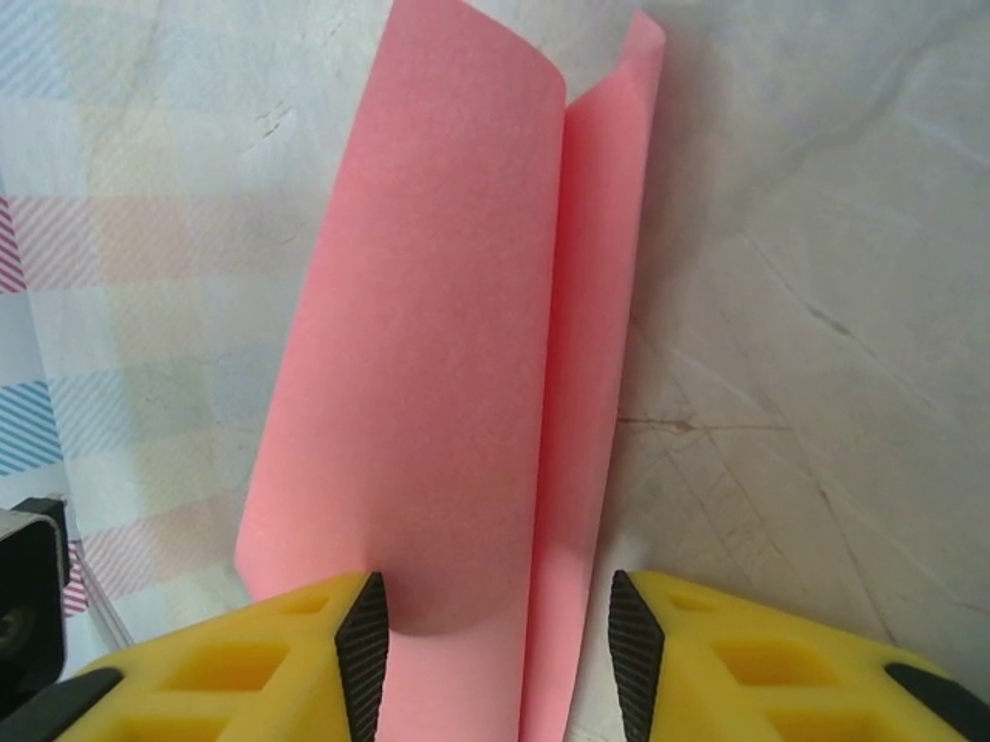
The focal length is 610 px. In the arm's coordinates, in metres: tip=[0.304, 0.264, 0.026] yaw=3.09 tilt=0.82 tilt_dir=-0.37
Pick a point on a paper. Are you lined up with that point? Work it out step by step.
Paper: at (396, 467)
Spot straight below the gripper: (497, 602)
Error right in the image ≈ -0.009 m
Error up in the image ≈ 0.023 m
Image right, in the arm's axes = (cos(yaw), sin(yaw)) = (cos(3.09), sin(3.09)) = (-0.999, 0.052)
Image up, in the arm's axes = (-sin(yaw), cos(yaw)) = (-0.052, -0.999)
Move = error right × image right + error up × image up = -0.009 × (-0.999, 0.052) + 0.023 × (-0.052, -0.999) = (0.008, -0.023) m
Goal = tip + move = (0.304, 0.264) + (0.008, -0.023) = (0.312, 0.241) m
Length of the move = √(0.008² + (-0.023)²) = 0.024 m
Lined up (within 0.02 m)? 0.024 ≥ 0.02, so no
